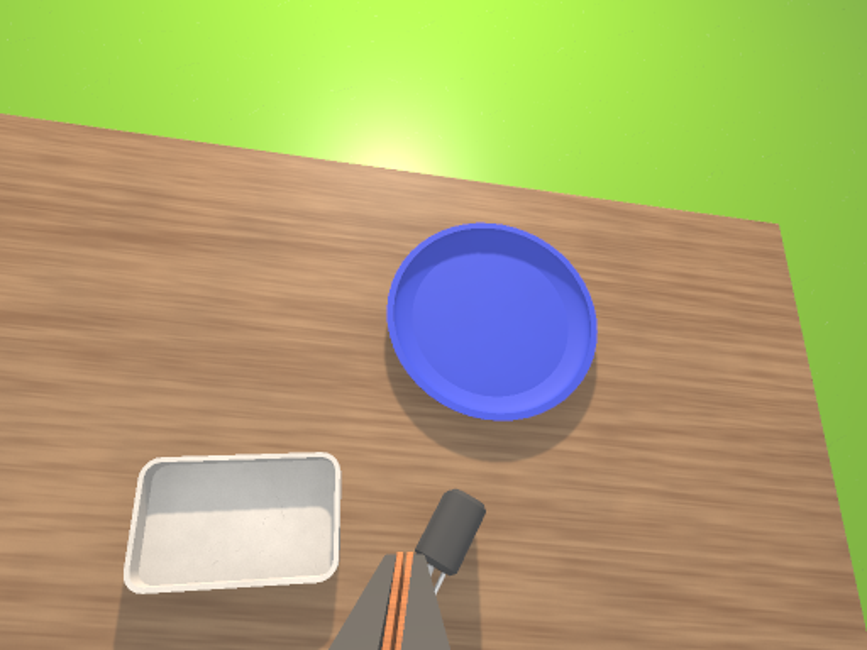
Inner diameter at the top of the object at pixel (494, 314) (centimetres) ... 14
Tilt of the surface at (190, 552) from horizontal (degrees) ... 0
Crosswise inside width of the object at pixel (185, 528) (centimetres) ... 6
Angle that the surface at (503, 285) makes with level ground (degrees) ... 0
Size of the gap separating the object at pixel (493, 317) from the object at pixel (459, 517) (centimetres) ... 5
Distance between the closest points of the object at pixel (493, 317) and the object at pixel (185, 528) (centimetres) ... 7
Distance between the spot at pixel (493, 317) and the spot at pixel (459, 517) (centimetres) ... 14
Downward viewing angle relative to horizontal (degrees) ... 67
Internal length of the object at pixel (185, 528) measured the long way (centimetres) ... 10
